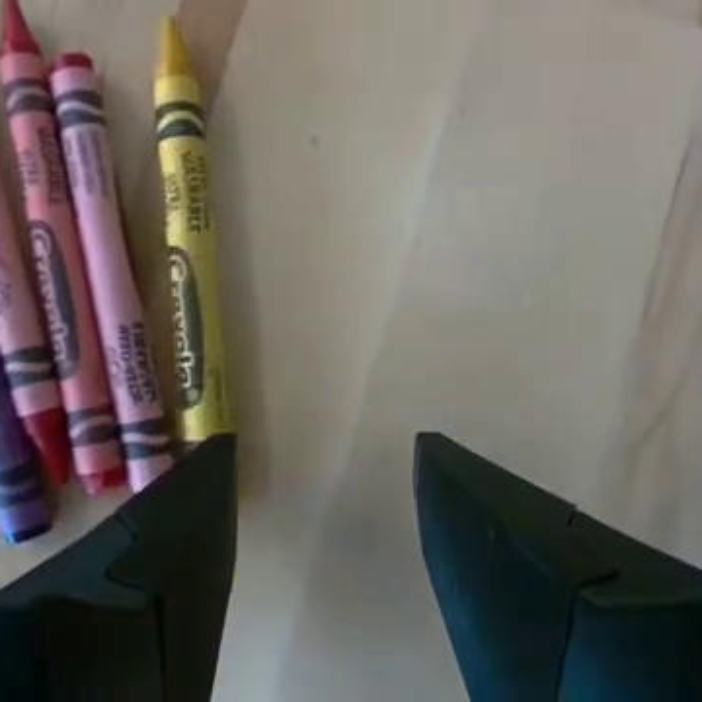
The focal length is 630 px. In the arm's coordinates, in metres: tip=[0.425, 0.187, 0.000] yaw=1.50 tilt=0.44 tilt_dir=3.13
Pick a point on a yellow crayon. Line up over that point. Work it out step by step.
Yellow crayon: at (201, 387)
Where the gripper would land: (329, 463)
Offset right in the image ~ -0.023 m
Offset up in the image ~ 0.013 m
Image right, in the arm's axes = (cos(yaw), sin(yaw)) = (cos(1.50), sin(1.50)) = (0.071, 0.997)
Image up, in the arm's axes = (-sin(yaw), cos(yaw)) = (-0.997, 0.071)
Move = offset right * image right + offset up * image up = -0.023 * (0.071, 0.997) + 0.013 * (-0.997, 0.071) = (-0.015, -0.022) m
Target = tip + move = (0.425, 0.187) + (-0.015, -0.022) = (0.410, 0.165) m
Distance to move = sqrt((-0.015)**2 + (-0.022)**2) = 0.027 m
Lined up to begin with (within 0.02 m)? 0.027 >= 0.02, so no
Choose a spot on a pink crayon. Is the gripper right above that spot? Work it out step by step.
Pink crayon: at (77, 88)
Where the gripper would land: (329, 463)
Offset right in the image ~ -0.045 m
Offset up in the image ~ 0.066 m
Image right, in the arm's axes = (cos(yaw), sin(yaw)) = (cos(1.50), sin(1.50)) = (0.071, 0.997)
Image up, in the arm's axes = (-sin(yaw), cos(yaw)) = (-0.997, 0.071)
Move = offset right * image right + offset up * image up = -0.045 * (0.071, 0.997) + 0.066 * (-0.997, 0.071) = (-0.069, -0.040) m
Target = tip + move = (0.425, 0.187) + (-0.069, -0.040) = (0.356, 0.147) m
Distance to move = sqrt((-0.069)**2 + (-0.040)**2) = 0.080 m
Lined up (within 0.02 m)? 0.080 >= 0.02, so no
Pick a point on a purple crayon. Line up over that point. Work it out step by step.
Purple crayon: at (2, 441)
Where the gripper would land: (329, 463)
Offset right in the image ~ -0.057 m
Offset up in the image ~ 0.004 m
Image right, in the arm's axes = (cos(yaw), sin(yaw)) = (cos(1.50), sin(1.50)) = (0.071, 0.997)
Image up, in the arm's axes = (-sin(yaw), cos(yaw)) = (-0.997, 0.071)
Move = offset right * image right + offset up * image up = -0.057 * (0.071, 0.997) + 0.004 * (-0.997, 0.071) = (-0.008, -0.057) m
Target = tip + move = (0.425, 0.187) + (-0.008, -0.057) = (0.417, 0.130) m
Distance to move = sqrt((-0.008)**2 + (-0.057)**2) = 0.058 m
Lined up to begin with (within 0.02 m)? 0.058 >= 0.02, so no
